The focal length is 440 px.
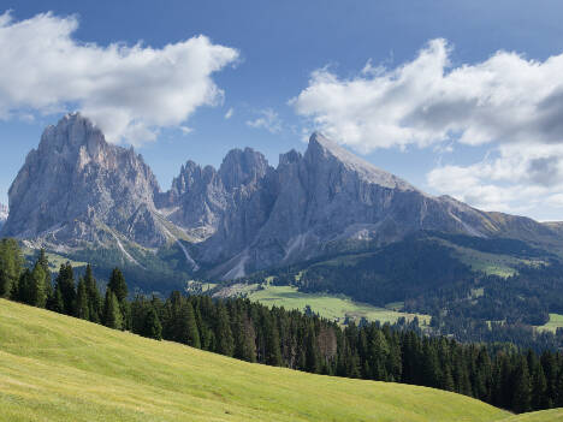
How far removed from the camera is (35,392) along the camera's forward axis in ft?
97.2

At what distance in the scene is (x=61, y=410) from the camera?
26863mm

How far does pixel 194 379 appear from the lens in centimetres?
5778

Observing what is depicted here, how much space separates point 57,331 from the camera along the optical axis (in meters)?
59.6

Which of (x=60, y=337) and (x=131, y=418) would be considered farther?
(x=60, y=337)

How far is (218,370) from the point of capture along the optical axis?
6943 cm

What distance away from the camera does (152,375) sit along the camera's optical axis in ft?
178

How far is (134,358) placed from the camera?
58680 mm

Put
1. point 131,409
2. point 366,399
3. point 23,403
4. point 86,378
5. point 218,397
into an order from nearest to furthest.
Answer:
1. point 23,403
2. point 131,409
3. point 86,378
4. point 218,397
5. point 366,399

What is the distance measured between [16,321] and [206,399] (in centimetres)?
2890

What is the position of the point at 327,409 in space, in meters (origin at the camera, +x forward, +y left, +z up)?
(62.40, -6.30, -27.49)

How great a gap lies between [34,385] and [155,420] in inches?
407

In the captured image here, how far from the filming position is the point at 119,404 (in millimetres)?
31716

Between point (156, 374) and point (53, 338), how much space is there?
1480 cm

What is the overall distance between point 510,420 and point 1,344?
7094 cm

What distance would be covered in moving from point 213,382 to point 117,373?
42.7 ft

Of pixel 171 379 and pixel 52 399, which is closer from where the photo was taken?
pixel 52 399

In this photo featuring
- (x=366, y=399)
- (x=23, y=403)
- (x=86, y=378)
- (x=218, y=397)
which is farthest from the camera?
(x=366, y=399)

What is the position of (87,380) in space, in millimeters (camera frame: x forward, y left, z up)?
(42533, 19163, -16649)

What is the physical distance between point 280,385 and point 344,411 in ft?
37.5

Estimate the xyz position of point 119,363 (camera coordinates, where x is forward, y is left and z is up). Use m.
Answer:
(55.31, 20.66, -19.39)

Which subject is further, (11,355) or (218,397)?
(218,397)

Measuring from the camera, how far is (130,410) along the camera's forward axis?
30703mm
